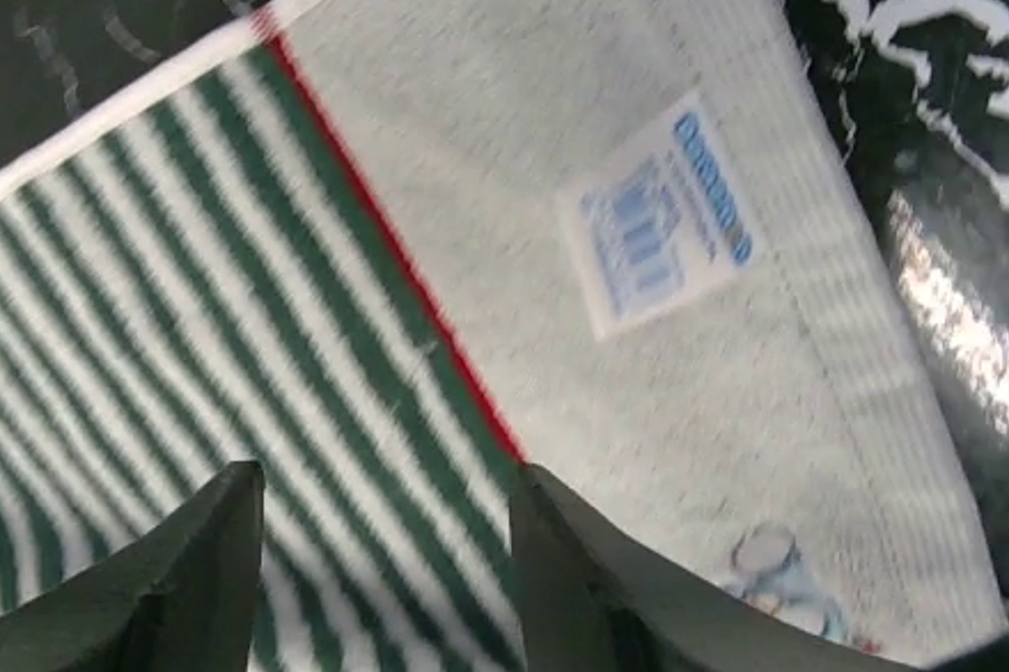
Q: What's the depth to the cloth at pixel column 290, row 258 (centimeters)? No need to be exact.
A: The cloth at pixel column 290, row 258 sits about 22 cm away.
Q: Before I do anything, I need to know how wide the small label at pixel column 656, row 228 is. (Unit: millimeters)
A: I'd estimate 36 mm.
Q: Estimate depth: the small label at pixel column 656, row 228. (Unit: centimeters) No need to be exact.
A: 18 cm from the camera.
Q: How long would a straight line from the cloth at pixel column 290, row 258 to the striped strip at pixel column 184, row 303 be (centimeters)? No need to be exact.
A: It comes to 4 cm.
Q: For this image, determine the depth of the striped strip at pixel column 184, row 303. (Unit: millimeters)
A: About 235 mm.
